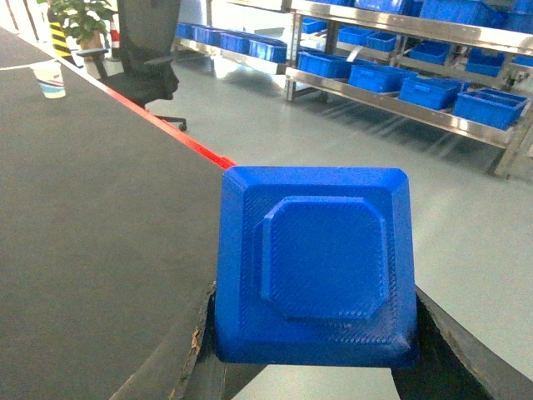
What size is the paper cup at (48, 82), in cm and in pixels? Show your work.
Real span: about 10.0 cm
Edge pixels: (44, 62), (52, 98)
Span in the image = sqrt((52 - 44)^2 + (98 - 62)^2) = 37 px
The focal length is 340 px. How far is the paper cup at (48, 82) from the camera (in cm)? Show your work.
Depth = focal length * real span / span in the image = 340 * 10.0 / 37 = 91.9 cm
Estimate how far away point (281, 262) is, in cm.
7.3
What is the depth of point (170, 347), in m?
0.067
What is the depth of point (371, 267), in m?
0.074
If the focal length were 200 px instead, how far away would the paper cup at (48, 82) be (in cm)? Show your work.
Depth = focal length * real span / span in the image = 200 * 10.0 / 37 = 54.1 cm
